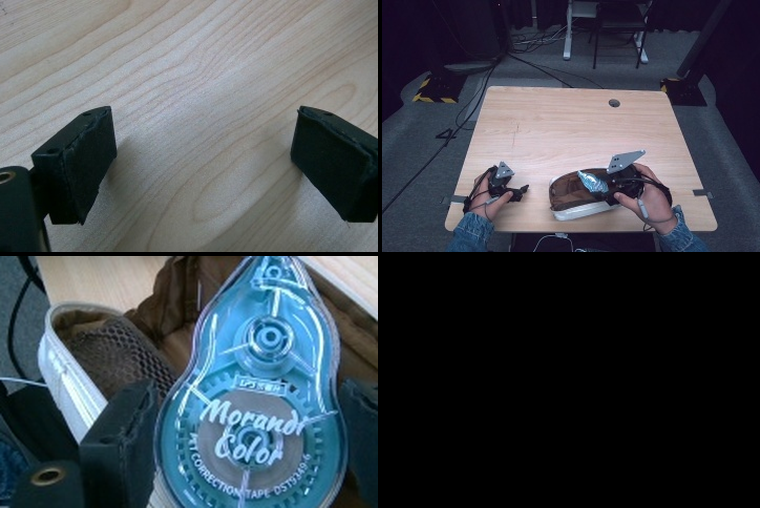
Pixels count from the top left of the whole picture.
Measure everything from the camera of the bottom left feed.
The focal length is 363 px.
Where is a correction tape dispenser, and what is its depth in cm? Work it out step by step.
Pixel: (252, 386)
Endpoints: (174, 385), (335, 373)
Apparent size = √((335 - 174)² + (385 - 373)²) = 161 px
Physical size ≈ 3.8 cm
Depth = focal length × physical size / apparent size = 363 × 3.8 / 161 = 8.6 cm
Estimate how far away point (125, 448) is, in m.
0.068
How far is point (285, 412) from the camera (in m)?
0.083
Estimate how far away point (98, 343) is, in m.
0.196
